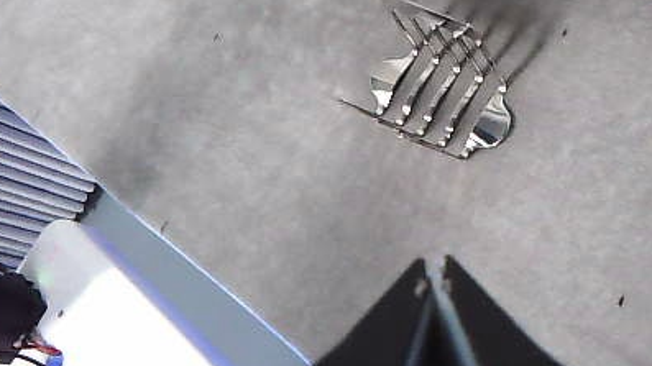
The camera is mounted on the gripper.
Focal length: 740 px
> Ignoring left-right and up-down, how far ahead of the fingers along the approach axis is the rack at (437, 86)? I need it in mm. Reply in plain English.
358 millimeters along the approach axis.
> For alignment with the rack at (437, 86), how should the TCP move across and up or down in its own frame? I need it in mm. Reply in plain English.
Move 1 millimeter right and 74 millimeters down.
